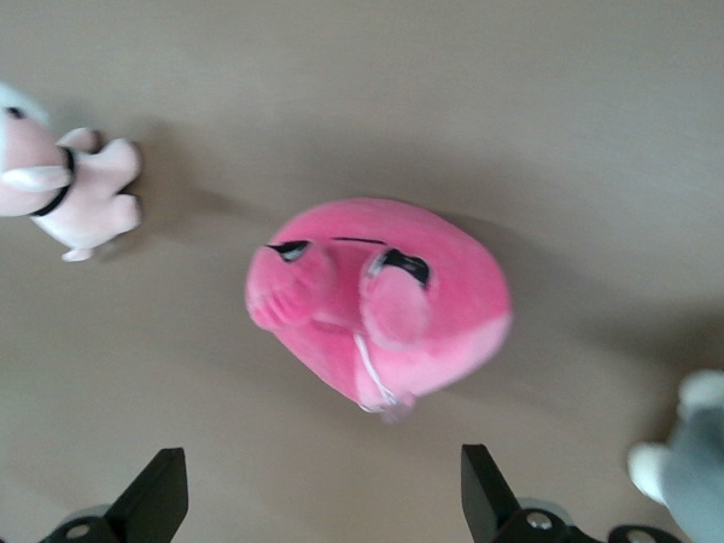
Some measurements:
If you want to line up with the pink toy at pixel [385, 299], is it a left or a right move?
Options: right | left
right
Given the gripper's current pointing direction, how far ahead of the fingertips is the black eye at pixel [393, 257]?
Options: 2.0 inches | 3.1 inches
3.1 inches
Sideways and up-down adjustment to point the claw at the black eye at pixel [393, 257]?
Options: left 1.2 inches, then up 2.5 inches | left 1.2 inches, then down 2.5 inches | right 1.2 inches, then down 2.5 inches | right 1.2 inches, then up 2.5 inches
right 1.2 inches, then up 2.5 inches
distance from camera to the pink toy at pixel [385, 299]?
Options: 8.9 inches | 19.3 inches | 1.9 inches | 4.1 inches
8.9 inches
